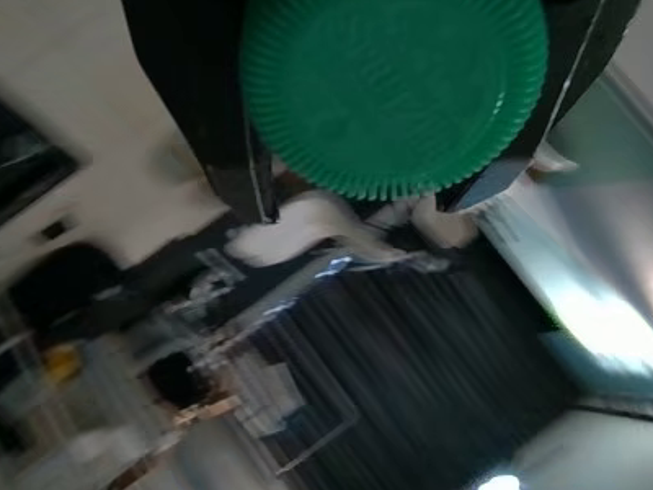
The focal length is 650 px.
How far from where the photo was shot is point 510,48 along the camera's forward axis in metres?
0.07

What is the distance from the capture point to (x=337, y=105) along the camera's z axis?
72 millimetres

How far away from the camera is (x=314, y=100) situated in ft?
0.23

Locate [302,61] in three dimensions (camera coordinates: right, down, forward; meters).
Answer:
(-0.002, -0.019, 0.068)

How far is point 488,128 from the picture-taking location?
2.85 inches

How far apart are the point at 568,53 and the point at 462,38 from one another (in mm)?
15

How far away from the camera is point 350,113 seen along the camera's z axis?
72mm

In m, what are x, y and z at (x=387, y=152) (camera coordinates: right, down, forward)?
(0.007, -0.010, 0.075)

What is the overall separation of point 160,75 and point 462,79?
3.3 centimetres

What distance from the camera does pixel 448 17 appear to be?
6.6cm

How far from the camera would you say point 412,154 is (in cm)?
7.6

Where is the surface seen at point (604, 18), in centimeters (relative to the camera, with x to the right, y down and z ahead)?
(3.0, -2.4, 7.2)

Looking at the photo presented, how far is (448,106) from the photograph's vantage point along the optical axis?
0.235 ft

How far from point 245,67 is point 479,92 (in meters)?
0.03

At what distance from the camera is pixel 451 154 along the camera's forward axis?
7.5 cm
